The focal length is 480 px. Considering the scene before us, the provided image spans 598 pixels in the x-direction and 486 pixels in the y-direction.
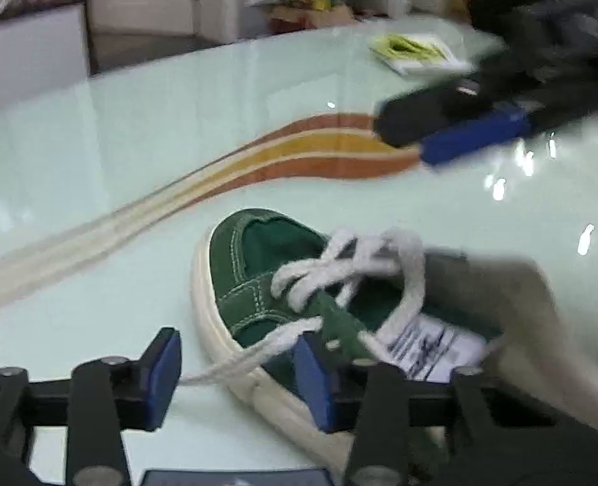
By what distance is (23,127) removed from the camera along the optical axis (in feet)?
1.555

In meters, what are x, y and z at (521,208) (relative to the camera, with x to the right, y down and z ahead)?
(0.216, -0.032, 0.425)

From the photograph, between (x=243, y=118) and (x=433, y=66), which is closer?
(x=243, y=118)

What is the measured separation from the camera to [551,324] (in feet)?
0.677

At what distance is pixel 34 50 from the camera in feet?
4.433

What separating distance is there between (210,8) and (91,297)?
2497 millimetres

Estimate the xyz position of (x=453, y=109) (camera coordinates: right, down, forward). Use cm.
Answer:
(6.4, -5.4, 18.4)

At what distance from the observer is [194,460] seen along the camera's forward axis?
0.692 ft

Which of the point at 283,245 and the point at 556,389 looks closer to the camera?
the point at 556,389

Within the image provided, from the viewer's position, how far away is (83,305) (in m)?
0.279

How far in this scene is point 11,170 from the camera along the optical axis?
1.305 feet

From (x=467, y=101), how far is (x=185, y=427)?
0.660 ft

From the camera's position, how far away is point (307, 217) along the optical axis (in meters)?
0.382

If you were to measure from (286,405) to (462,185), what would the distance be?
12.37 inches

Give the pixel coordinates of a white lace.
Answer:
(252, 355)

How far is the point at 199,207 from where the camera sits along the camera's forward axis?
1.237ft

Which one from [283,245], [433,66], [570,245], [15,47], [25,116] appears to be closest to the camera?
[283,245]

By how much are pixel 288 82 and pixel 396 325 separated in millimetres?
475
